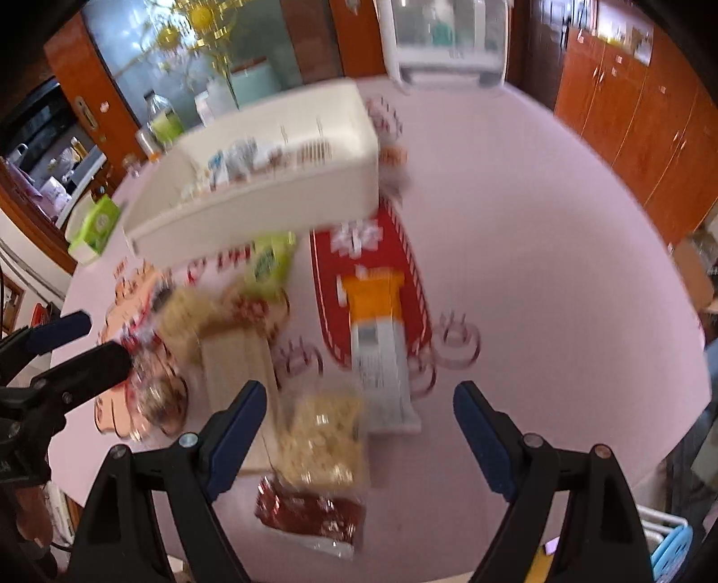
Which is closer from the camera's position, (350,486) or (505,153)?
(350,486)

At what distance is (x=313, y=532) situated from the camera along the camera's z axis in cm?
14.7

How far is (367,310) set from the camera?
214 millimetres

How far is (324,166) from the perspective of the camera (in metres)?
0.201

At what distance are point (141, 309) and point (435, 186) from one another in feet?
1.330

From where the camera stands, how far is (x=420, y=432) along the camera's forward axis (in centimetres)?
18.5

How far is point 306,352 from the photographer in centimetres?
22.5

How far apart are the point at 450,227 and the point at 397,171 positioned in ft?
0.365

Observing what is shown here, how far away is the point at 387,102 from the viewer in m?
0.420

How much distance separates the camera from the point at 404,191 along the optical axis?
0.962 ft

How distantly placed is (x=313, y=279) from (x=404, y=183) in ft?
0.533

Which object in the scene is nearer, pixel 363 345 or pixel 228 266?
pixel 363 345

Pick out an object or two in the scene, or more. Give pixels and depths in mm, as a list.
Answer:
- dark red snowflake packet (309, 516): 151 mm
- orange-and-white packet (381, 354): 199 mm

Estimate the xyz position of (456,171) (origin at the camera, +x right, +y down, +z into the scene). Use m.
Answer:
(0.122, -0.175, 0.302)

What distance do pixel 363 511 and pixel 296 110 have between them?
0.496 meters

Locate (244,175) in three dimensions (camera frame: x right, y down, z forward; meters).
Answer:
(-0.131, -0.152, 0.266)

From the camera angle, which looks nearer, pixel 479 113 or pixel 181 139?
pixel 181 139

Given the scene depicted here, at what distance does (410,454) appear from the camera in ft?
0.587
